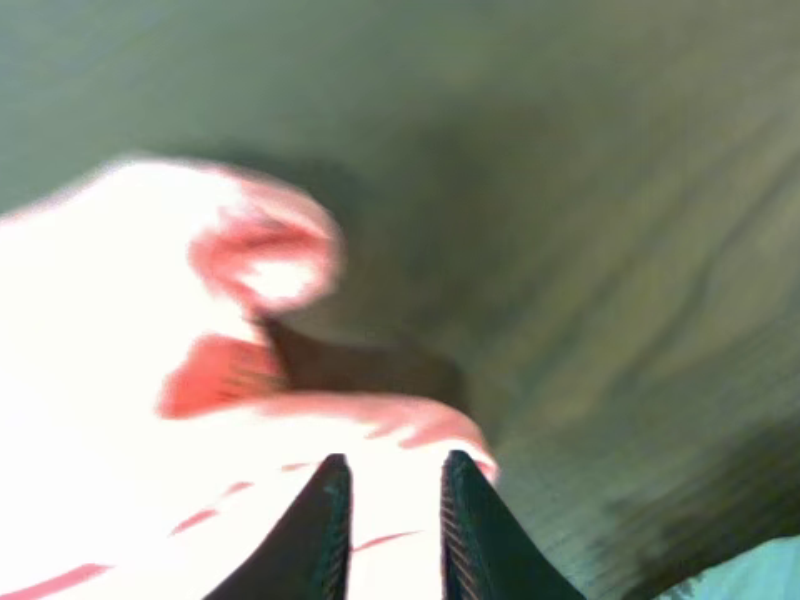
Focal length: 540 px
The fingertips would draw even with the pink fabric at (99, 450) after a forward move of 9 centimeters.
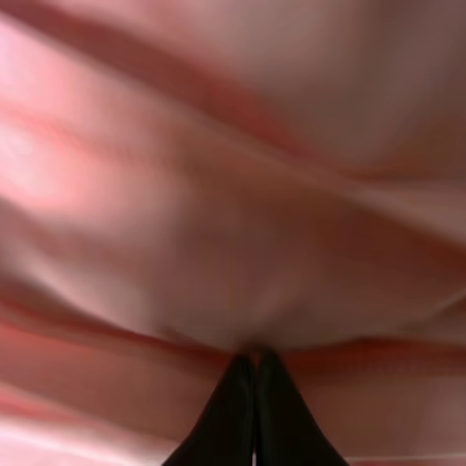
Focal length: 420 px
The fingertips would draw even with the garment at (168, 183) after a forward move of 1 centimeter.
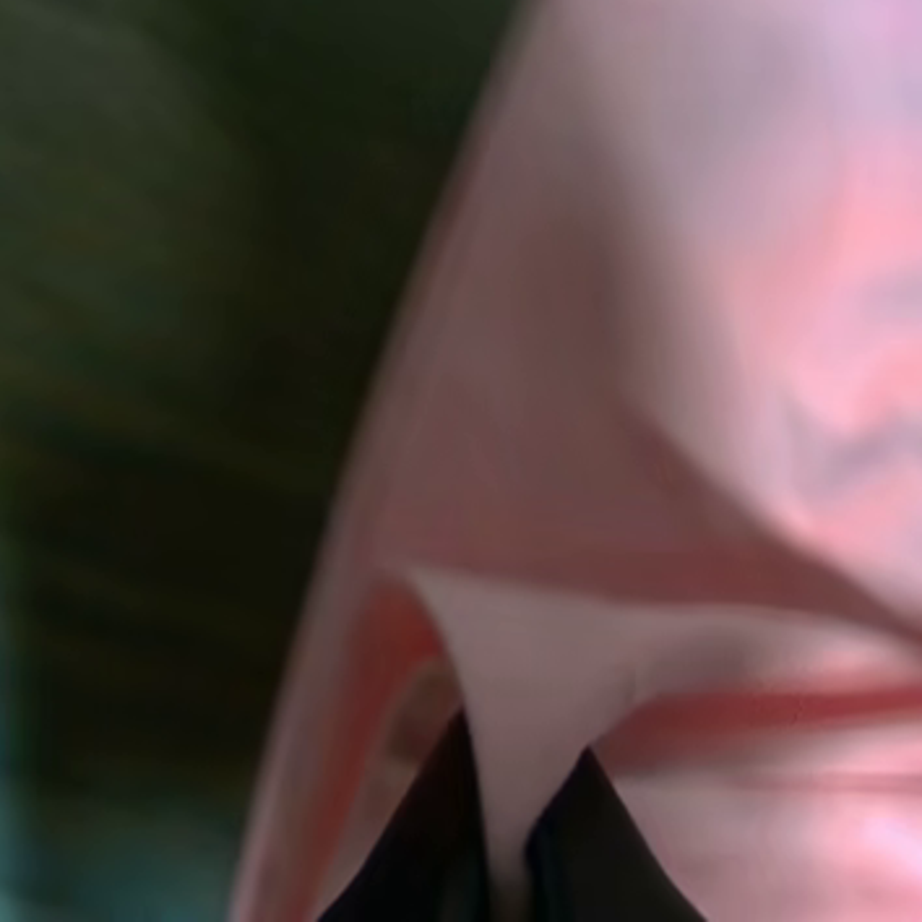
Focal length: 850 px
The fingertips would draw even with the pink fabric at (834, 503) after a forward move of 6 centimeters.
